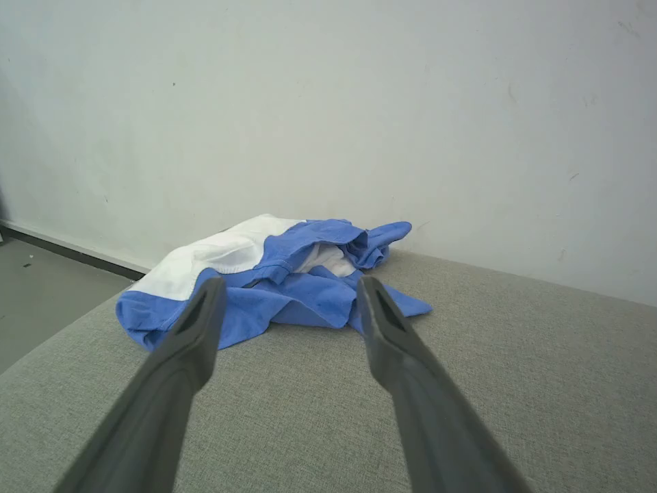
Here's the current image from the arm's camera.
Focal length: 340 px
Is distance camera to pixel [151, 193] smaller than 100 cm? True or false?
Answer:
True
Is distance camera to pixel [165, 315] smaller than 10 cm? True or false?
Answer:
False
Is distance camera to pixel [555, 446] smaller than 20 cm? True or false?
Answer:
False
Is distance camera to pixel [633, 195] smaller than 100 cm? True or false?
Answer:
True
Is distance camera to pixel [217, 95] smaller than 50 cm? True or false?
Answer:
False
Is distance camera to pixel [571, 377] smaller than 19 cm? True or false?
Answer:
False
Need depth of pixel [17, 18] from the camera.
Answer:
Pixel [17, 18] sits about 76.4 cm away.
